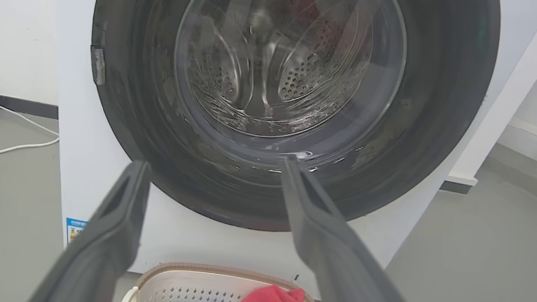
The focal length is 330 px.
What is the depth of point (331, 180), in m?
0.497
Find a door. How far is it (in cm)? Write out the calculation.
Pixel: (125, 81)
Edges: (92, 71), (493, 71)
Size in pixels = 493 − 92 = 401 px
Physical size ≈ 48.9 cm
Distance = focal length × physical size / size in pixels = 330 × 48.9 / 401 = 40.2 cm
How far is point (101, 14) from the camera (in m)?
0.384
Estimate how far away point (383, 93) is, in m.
0.474
